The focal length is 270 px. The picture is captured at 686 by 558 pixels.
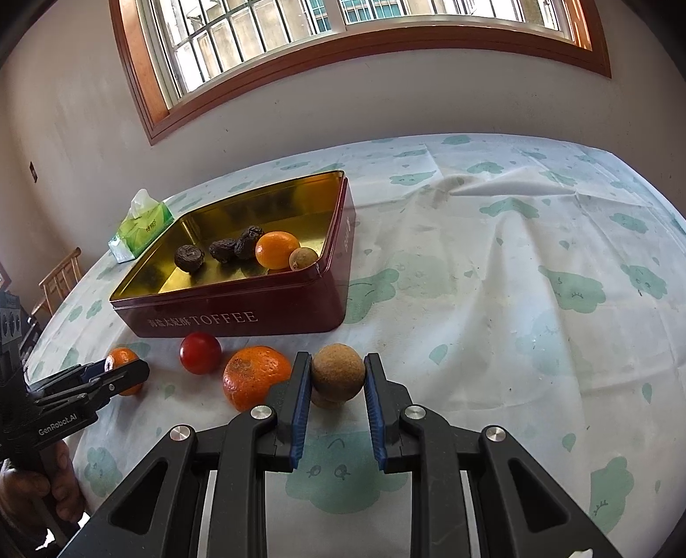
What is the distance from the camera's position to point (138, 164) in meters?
0.822

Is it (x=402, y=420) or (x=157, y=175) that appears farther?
(x=157, y=175)

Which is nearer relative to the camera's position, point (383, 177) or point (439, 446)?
point (439, 446)

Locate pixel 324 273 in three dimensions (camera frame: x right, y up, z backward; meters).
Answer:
(-0.011, 0.003, -0.154)

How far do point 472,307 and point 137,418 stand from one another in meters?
0.259

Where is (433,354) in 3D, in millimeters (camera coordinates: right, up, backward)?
(51, -42, -140)

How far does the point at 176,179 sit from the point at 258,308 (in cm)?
98.4

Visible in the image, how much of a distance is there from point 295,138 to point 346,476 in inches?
30.40

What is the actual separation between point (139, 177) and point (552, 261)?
1.327 m

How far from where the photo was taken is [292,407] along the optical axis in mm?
77

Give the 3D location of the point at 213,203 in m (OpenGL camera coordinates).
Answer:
(-0.167, 0.099, -0.314)

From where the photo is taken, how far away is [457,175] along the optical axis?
0.307m

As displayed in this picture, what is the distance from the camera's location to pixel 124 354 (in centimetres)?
16.0

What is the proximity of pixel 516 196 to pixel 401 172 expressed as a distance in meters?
0.172

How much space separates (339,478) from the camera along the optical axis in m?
0.101

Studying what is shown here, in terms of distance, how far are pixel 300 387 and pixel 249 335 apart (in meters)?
0.112

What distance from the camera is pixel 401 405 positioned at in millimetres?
81

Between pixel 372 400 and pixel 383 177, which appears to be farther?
pixel 383 177

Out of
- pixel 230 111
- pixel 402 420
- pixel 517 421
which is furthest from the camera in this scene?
pixel 230 111

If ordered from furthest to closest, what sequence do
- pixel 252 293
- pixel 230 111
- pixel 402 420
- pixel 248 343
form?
pixel 230 111
pixel 248 343
pixel 252 293
pixel 402 420

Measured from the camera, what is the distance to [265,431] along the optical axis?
69 mm

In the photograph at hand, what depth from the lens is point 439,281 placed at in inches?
7.26

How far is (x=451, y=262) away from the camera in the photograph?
19.7 centimetres
